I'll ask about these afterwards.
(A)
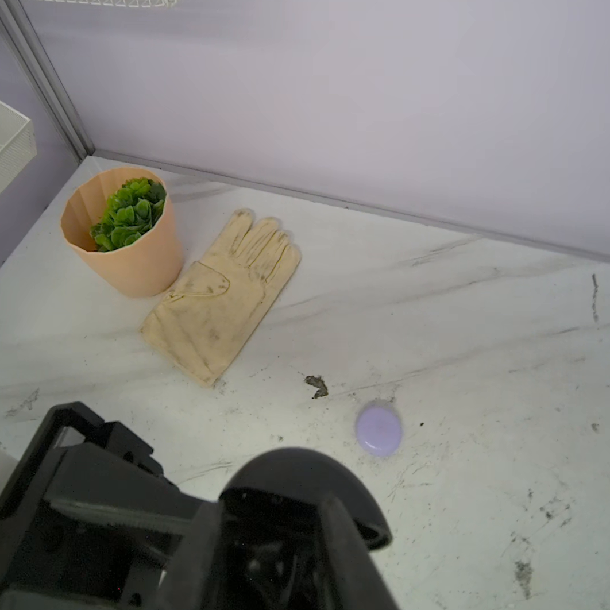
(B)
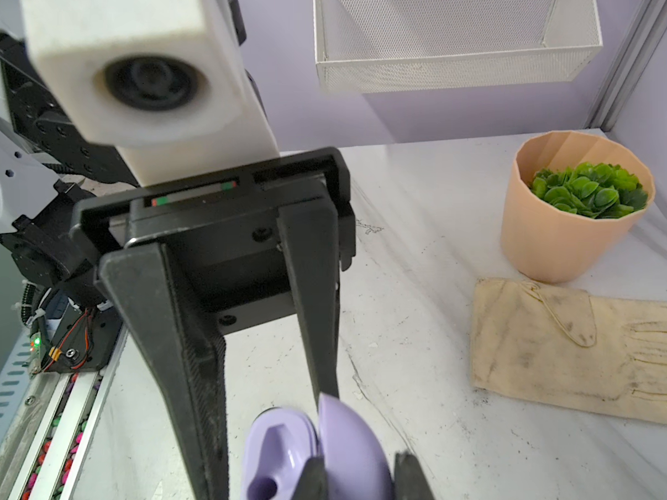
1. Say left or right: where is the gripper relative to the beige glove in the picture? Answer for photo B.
left
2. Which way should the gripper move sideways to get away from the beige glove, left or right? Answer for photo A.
right
